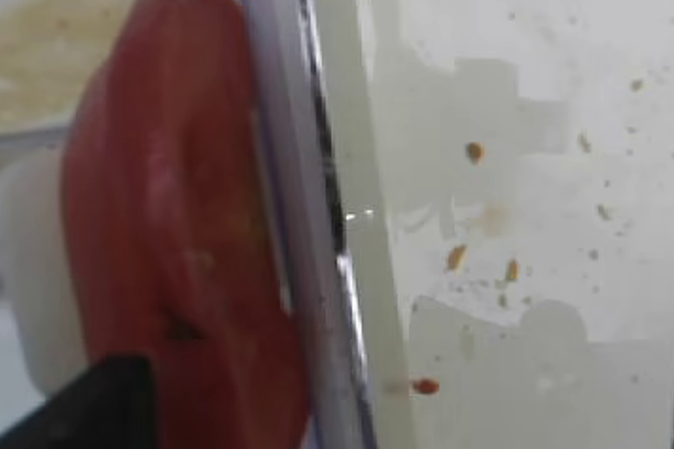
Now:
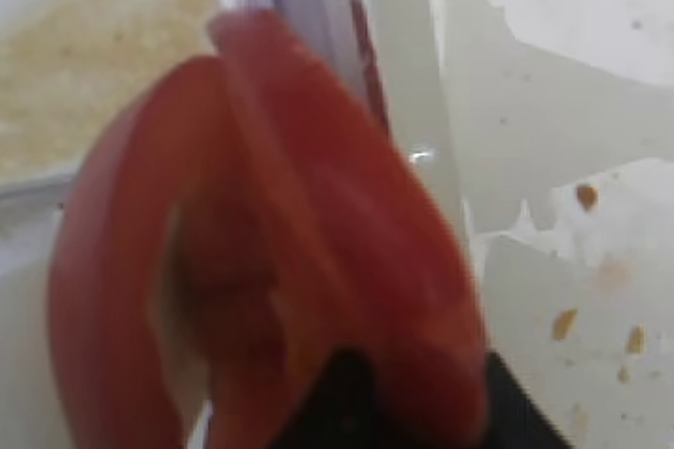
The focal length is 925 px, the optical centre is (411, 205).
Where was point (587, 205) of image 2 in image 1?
[475, 159]
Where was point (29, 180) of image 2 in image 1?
[24, 128]
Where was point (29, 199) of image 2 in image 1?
[23, 144]
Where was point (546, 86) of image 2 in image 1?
[442, 63]
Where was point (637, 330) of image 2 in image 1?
[513, 262]
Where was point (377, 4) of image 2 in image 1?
out of view
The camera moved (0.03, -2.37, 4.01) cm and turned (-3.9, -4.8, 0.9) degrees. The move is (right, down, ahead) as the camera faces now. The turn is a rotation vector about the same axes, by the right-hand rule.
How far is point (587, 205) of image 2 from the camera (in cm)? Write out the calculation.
Match in image 1: (475, 159)
Lens distortion: small
With the camera's turn undone = (475, 159) rotated by (3.9, 4.8, -0.9) degrees = (553, 93)
Shift in y = 93 - 205 = -112 px
Pixels from centre = 93 - 205 = -112 px
Depth = (focal length * move down - pixels from centre * move ahead) / shift = (925 * (-2.37) - (-112) * 4.01) / (-112) = (-2192.25 - (-449.12)) / (-112) = -1743.13 / (-112) = 15.6 cm
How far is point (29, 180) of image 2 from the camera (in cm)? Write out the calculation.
Match in image 1: (24, 128)
Lens distortion: small
With the camera's turn undone = (24, 128) rotated by (3.9, 4.8, -0.9) degrees = (108, 73)
Shift in y = 73 - 180 = -107 px
Pixels from centre = 73 - 205 = -132 px
Depth = (focal length * move down - pixels from centre * move ahead) / shift = (925 * (-2.37) - (-132) * 4.01) / (-107) = (-2192.25 - (-529.32)) / (-107) = -1662.93 / (-107) = 15.5 cm
